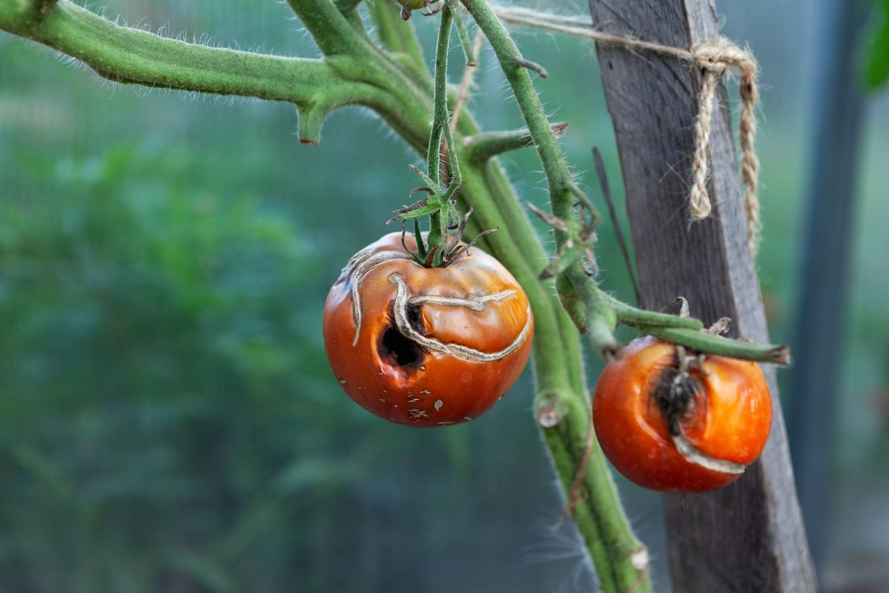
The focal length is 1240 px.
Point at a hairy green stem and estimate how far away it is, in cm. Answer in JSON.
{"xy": [438, 130], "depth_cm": 37.2}
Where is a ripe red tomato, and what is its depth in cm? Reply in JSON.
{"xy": [427, 335], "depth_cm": 36.8}
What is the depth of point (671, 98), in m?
0.49
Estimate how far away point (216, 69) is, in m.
0.41
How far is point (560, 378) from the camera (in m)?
0.50
